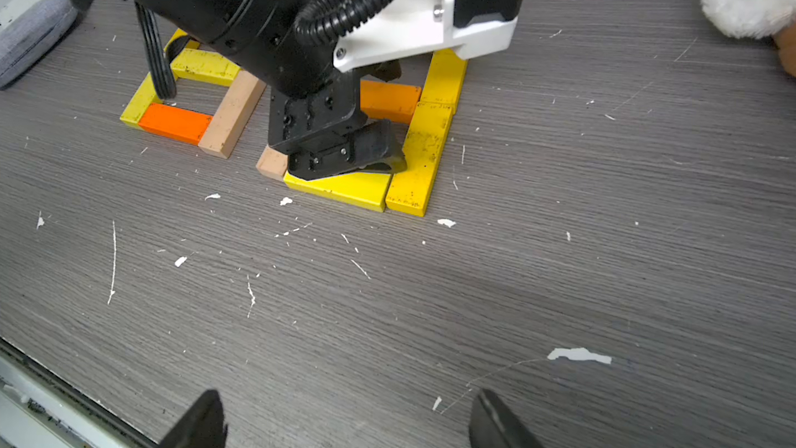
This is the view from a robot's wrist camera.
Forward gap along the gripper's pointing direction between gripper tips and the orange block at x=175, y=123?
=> Projected onto the approach axis, the distance from the fingertips to the orange block at x=175, y=123 comes to 29.8 centimeters.
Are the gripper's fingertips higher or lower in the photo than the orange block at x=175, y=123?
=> The gripper's fingertips are lower in the photo.
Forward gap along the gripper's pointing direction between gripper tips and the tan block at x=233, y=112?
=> Projected onto the approach axis, the distance from the fingertips to the tan block at x=233, y=112 comes to 28.7 centimeters.
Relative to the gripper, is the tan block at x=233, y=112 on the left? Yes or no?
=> yes
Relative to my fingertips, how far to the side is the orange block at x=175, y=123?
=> To be in line with the orange block at x=175, y=123, the fingertips should slide 18.5 centimeters to the left.
